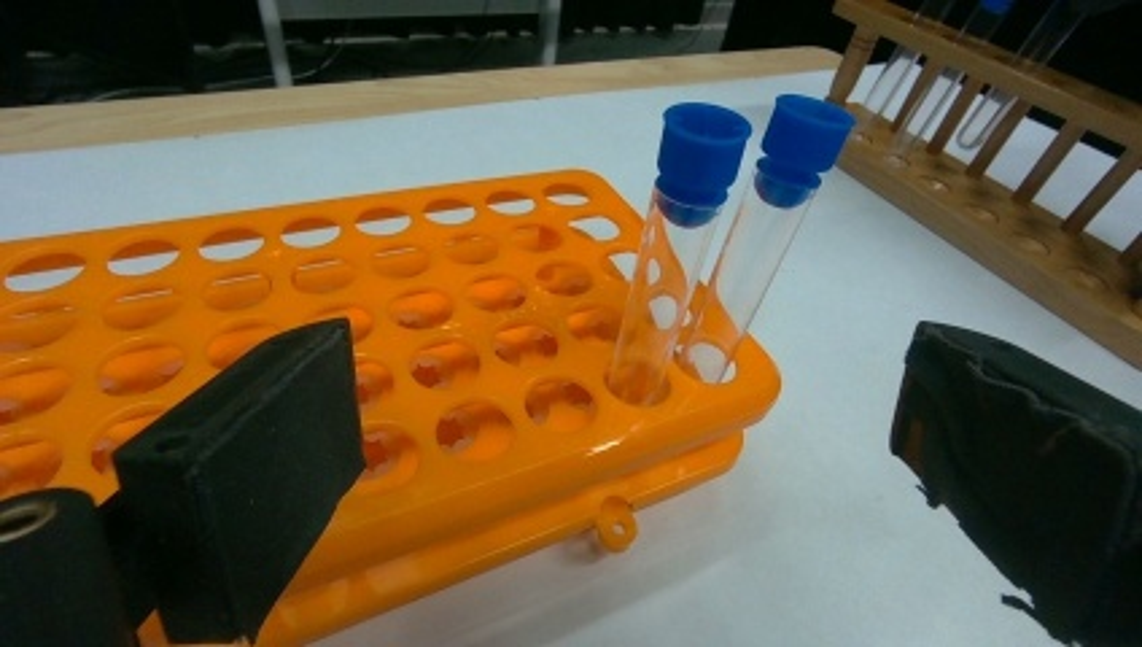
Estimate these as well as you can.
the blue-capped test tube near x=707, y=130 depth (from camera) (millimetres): 110
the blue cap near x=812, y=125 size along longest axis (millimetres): 22
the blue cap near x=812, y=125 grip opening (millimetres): 15
